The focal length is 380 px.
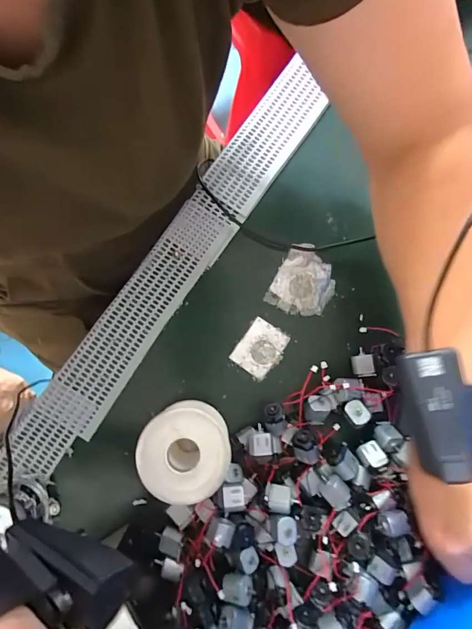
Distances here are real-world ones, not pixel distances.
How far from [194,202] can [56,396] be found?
210 millimetres

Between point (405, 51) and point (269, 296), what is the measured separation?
199mm

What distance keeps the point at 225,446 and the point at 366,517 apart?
0.457ft

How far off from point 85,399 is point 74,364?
3.2 cm

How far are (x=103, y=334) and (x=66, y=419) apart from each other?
0.254 ft

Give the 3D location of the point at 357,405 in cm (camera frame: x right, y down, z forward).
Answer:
(9.7, 7.3, 30.0)

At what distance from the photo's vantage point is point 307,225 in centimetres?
35.8

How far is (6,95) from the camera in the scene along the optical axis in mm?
175

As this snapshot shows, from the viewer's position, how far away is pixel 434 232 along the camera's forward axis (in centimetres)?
25.0

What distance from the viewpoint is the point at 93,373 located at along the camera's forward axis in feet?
1.072

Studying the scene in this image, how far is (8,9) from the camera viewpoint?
0.510ft

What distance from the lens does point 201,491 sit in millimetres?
258

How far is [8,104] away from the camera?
178 mm

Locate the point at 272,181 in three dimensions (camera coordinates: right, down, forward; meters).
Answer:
(0.035, -0.127, 0.361)

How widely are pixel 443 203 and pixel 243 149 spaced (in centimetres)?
19.4

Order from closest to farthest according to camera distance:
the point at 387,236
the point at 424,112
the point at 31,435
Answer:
the point at 424,112 < the point at 387,236 < the point at 31,435

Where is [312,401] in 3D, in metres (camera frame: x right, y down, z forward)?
(0.063, 0.071, 0.307)

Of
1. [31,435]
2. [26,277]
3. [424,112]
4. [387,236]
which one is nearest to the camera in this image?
[424,112]

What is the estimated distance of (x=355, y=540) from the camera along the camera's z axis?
293mm

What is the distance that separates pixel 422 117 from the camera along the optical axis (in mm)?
238

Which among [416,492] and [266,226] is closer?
[416,492]

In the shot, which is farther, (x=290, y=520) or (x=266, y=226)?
(x=266, y=226)
